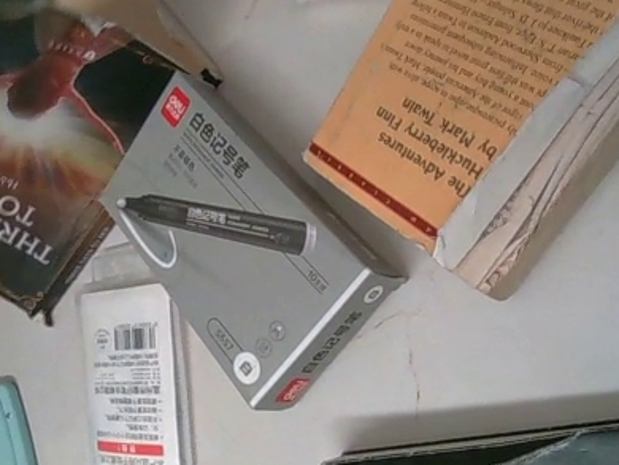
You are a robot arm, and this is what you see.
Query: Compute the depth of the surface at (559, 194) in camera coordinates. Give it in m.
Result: 0.219 m
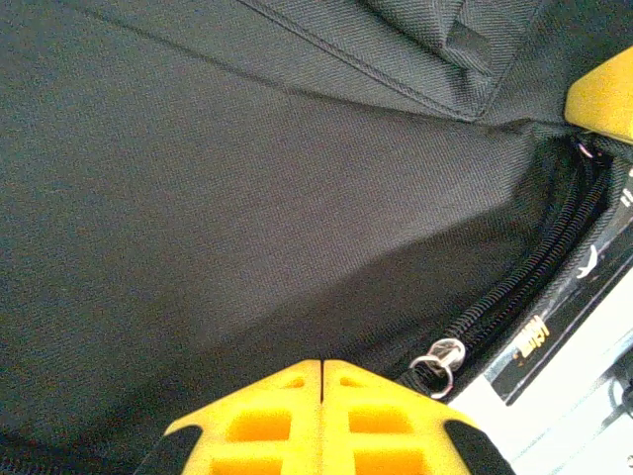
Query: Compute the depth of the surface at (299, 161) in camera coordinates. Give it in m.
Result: 0.235 m
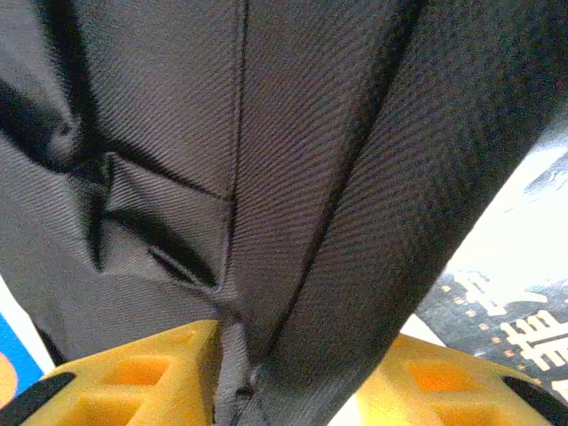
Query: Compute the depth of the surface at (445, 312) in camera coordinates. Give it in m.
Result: 0.176 m
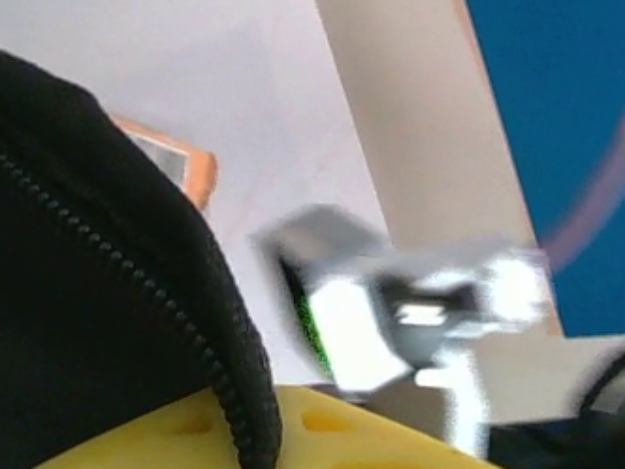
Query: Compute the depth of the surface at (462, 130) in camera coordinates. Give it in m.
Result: 0.772 m
